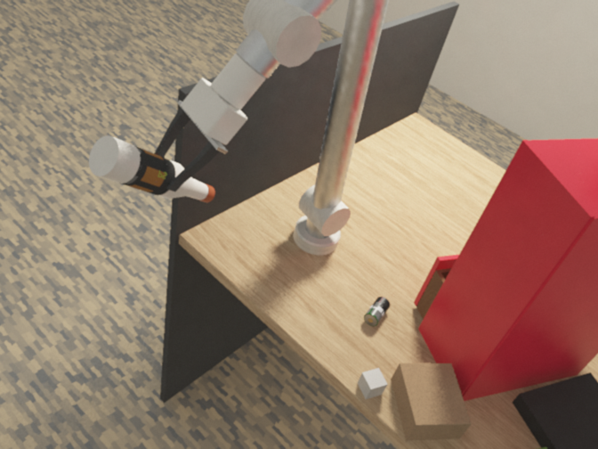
<question>Which sits closer to the camera, the battery at [376, 311] or the bottle at [142, 170], in this frame? Answer in a sentence.</question>
<answer>Between the battery at [376, 311] and the bottle at [142, 170], the one more in the foreground is the bottle.</answer>
<question>Can you estimate how far the cube at [372, 383] is from the battery at [376, 311]? Answer in a sentence.</question>
<answer>Taking depth into account, the battery at [376, 311] and the cube at [372, 383] are 0.176 m apart.</answer>
<question>Camera-to-cube at [372, 383] range? Answer in a sentence.</question>
<answer>From where the picture was taken, the cube at [372, 383] is about 1.076 m away.</answer>
